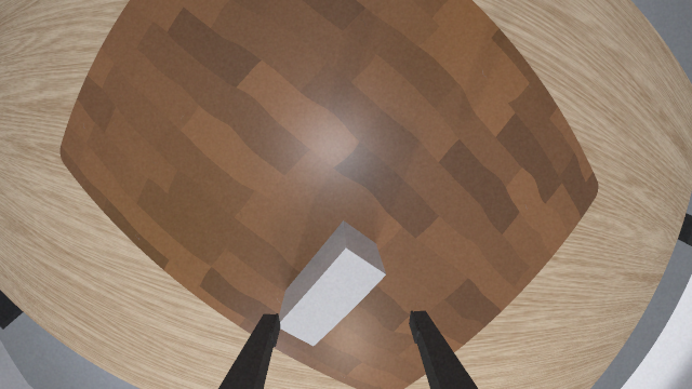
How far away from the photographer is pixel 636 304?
0.256m

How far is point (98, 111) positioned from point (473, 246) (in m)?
0.326

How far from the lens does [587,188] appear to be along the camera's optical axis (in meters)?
0.192

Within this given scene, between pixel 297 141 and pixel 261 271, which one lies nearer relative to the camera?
pixel 297 141

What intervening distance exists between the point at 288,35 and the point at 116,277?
265mm

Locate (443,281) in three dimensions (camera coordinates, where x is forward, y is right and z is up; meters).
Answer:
(0.207, 0.079, -0.070)

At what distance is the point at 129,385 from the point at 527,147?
2.353m

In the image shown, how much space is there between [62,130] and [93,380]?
2.609 metres

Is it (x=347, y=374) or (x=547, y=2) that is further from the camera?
(x=347, y=374)

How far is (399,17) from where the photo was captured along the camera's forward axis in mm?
155

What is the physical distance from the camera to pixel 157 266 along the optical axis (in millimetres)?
195

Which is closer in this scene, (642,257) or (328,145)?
(328,145)

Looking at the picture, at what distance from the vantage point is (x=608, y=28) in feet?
0.495

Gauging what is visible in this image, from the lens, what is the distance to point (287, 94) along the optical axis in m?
0.166

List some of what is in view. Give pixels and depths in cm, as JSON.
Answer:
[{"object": "block", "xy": [331, 284], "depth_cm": 15.4}]

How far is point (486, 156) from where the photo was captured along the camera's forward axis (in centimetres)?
18.1

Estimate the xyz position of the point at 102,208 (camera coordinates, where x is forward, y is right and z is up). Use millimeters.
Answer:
(179, -216, -12)

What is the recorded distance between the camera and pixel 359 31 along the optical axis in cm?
15.7
